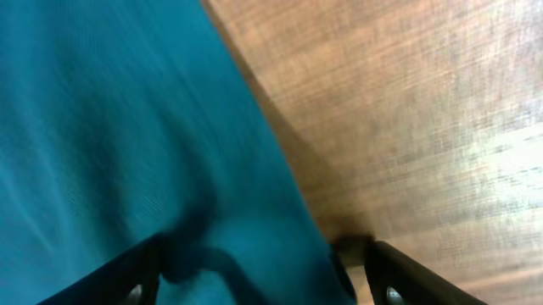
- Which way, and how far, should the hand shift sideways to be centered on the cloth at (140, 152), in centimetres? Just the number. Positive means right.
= -4.3
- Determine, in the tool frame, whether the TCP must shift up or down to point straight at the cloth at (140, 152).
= up
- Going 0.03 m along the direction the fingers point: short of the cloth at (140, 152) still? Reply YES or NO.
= NO
